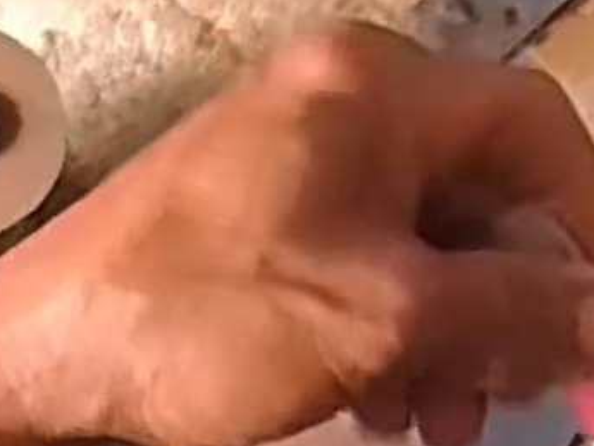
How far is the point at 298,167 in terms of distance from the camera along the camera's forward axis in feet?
0.770

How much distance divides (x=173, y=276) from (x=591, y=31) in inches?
18.87

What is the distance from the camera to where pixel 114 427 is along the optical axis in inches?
9.04

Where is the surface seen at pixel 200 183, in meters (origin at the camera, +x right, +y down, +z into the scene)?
(-0.016, -0.007, 0.233)

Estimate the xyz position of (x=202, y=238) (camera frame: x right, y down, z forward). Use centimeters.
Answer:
(-1.6, 0.3, 22.8)

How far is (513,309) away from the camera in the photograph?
0.252m

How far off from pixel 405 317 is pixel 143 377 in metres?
0.045

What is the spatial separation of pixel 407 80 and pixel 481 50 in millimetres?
425

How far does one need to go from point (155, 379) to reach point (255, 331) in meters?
0.019

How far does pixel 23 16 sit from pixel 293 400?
1.583ft

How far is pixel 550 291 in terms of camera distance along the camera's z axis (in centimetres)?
25.6

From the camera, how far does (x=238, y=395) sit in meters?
0.228

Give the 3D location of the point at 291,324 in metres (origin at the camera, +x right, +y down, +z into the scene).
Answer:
(-0.001, 0.017, 0.226)

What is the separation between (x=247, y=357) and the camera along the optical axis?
226 millimetres

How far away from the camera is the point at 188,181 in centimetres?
23.4

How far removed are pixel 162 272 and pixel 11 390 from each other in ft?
0.105

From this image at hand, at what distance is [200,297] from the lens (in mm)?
225

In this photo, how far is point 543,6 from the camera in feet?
2.173
